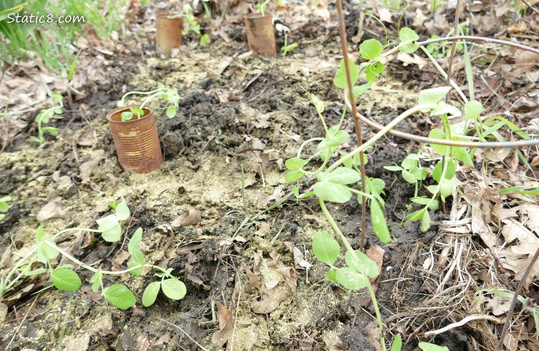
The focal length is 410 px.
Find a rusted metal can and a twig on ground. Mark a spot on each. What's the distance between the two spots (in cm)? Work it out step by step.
Rusted metal can: at (136, 140), depth ≈ 60.7 cm
Twig on ground: at (462, 323), depth ≈ 39.5 cm
Gap across the image ≈ 43.2 cm
Depth gap = 60.7 - 39.5 = 21.2 cm
Straight-line distance = sqrt(gap across the image^2 + depth gap^2) = sqrt(43.2^2 + 21.2^2) = 48.1 cm
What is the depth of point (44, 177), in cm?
66.0
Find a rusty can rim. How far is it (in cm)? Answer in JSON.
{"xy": [125, 109], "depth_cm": 64.6}
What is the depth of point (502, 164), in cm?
55.7
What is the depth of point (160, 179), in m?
0.627
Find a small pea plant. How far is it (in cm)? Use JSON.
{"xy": [153, 96], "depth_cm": 62.5}
